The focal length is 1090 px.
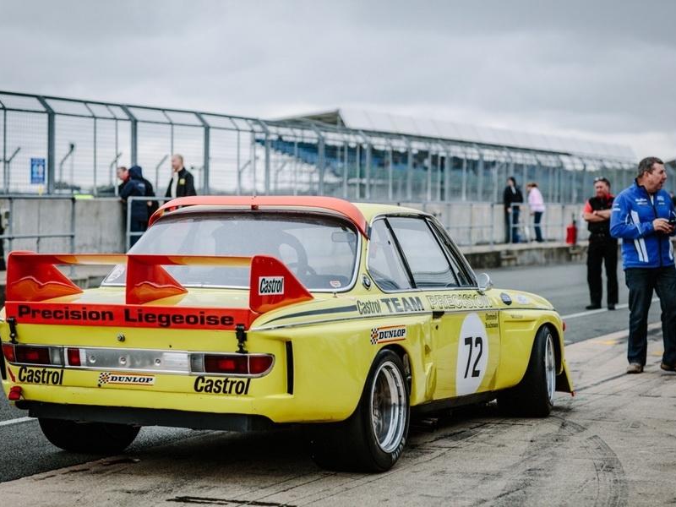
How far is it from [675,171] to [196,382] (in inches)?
1865

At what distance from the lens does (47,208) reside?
18156 millimetres

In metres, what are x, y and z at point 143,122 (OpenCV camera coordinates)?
(-3.86, -2.59, 21.59)

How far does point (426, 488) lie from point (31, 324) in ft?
6.72

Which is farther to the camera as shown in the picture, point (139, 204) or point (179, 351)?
point (139, 204)

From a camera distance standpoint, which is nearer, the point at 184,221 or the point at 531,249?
the point at 184,221

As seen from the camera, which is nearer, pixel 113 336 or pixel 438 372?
pixel 113 336

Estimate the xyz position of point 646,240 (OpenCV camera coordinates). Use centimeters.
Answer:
(263, -11, 930)

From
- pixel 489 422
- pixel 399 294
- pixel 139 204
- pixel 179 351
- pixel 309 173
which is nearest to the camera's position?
pixel 179 351

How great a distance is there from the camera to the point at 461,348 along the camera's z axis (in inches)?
249

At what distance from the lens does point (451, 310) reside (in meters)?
6.27

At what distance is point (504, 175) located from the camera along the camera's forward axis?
35156mm

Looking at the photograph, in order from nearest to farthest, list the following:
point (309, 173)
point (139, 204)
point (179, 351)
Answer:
point (179, 351) < point (139, 204) < point (309, 173)

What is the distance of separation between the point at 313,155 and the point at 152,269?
838 inches

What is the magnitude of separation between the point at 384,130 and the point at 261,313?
3768cm

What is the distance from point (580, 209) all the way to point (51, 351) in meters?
34.6

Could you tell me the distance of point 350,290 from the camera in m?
5.43

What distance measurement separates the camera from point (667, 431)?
6.70 m

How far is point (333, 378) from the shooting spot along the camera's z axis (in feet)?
16.3

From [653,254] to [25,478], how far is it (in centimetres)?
592

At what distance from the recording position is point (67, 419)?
5270 millimetres

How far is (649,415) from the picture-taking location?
23.9ft

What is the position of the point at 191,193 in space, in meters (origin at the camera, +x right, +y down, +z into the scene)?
(-2.38, -0.98, 17.64)
